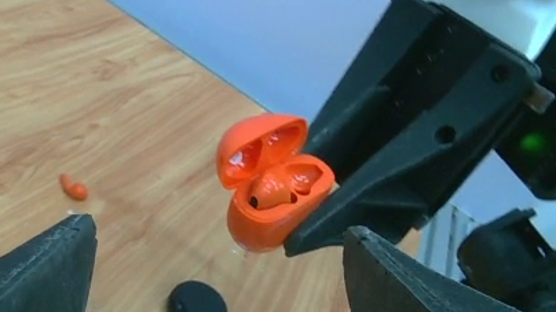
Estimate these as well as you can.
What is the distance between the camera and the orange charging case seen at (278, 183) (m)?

0.198 metres

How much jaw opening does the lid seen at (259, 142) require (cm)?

2.1 centimetres

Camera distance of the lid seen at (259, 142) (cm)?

20.4 centimetres

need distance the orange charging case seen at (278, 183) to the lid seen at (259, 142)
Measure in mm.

18 millimetres

